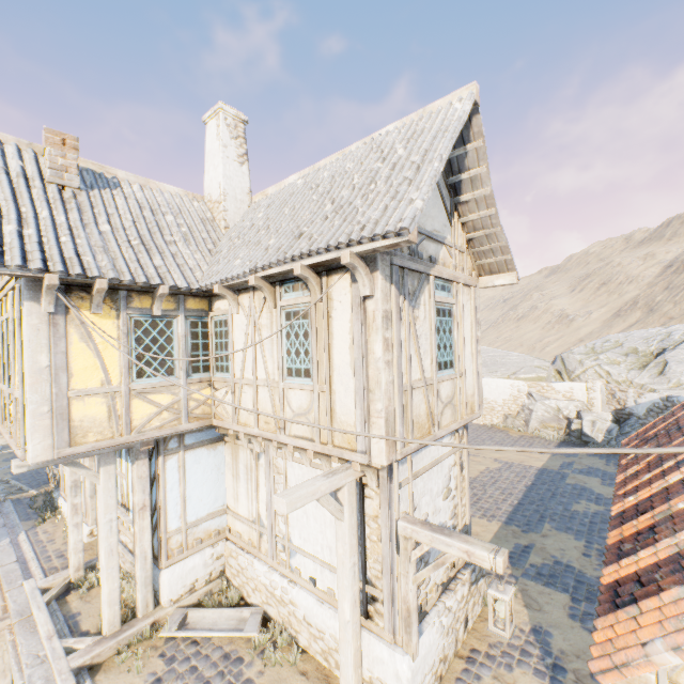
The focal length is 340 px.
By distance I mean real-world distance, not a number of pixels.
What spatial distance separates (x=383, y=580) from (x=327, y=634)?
1.74m

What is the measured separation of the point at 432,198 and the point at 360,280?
285cm

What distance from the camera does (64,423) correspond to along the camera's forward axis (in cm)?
570

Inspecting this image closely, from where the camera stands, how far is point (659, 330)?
22750 millimetres

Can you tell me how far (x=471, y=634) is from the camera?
21.8 ft

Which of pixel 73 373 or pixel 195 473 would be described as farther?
pixel 195 473

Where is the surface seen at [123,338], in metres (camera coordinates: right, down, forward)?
(-4.08, -0.07, 6.39)

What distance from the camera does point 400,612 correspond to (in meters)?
5.32

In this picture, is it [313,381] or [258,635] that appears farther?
[258,635]

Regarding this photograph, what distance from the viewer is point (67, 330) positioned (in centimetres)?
580

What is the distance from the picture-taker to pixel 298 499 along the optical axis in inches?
180

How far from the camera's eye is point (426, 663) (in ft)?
17.7

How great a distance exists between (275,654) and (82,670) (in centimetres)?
342

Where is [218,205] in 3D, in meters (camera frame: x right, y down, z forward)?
(-3.36, -3.70, 9.30)

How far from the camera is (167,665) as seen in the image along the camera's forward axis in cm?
621

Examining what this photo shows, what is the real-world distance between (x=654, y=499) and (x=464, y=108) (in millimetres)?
6381

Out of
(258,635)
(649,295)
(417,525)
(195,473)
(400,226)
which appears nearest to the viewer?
(400,226)

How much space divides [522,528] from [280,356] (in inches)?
369

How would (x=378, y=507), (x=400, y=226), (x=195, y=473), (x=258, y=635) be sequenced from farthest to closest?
(x=195, y=473) > (x=258, y=635) > (x=378, y=507) > (x=400, y=226)

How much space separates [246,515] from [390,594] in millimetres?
4000

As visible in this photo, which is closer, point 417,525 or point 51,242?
point 417,525

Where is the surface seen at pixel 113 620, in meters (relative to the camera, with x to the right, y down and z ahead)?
(-4.45, 5.43, 6.67)

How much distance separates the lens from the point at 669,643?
2.52m
